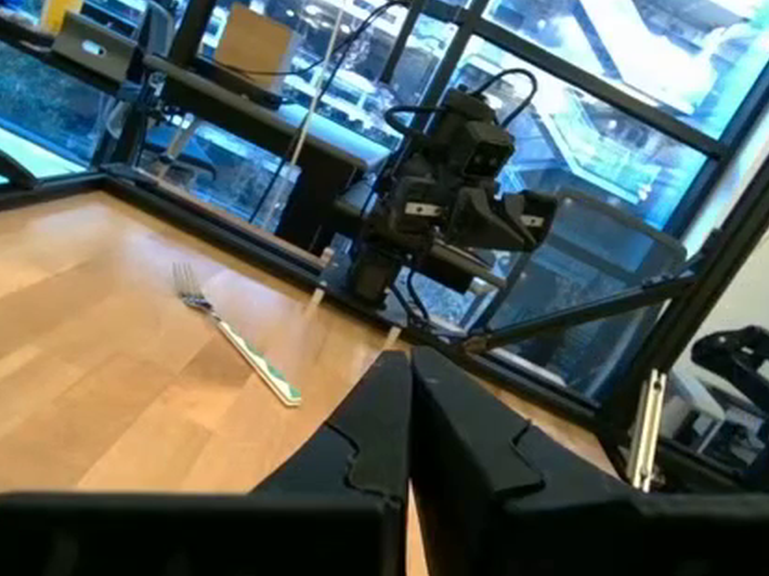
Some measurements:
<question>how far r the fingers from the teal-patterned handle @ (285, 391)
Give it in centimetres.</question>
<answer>It's 41 cm.</answer>
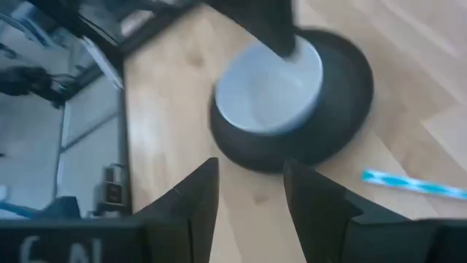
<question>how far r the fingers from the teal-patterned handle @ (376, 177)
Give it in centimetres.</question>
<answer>It's 24 cm.</answer>
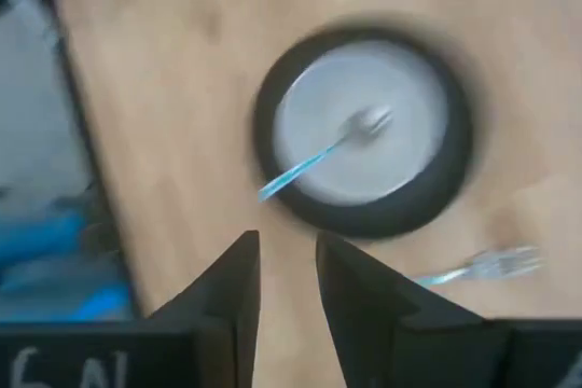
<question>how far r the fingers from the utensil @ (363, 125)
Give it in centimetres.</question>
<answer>It's 33 cm.</answer>
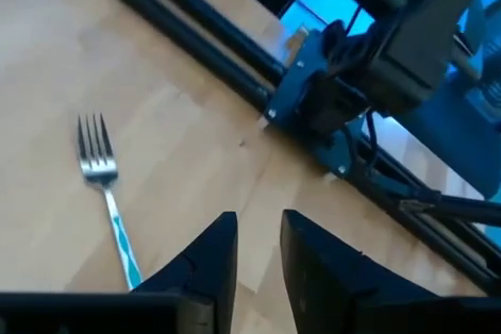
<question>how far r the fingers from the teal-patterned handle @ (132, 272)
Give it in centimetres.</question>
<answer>It's 19 cm.</answer>
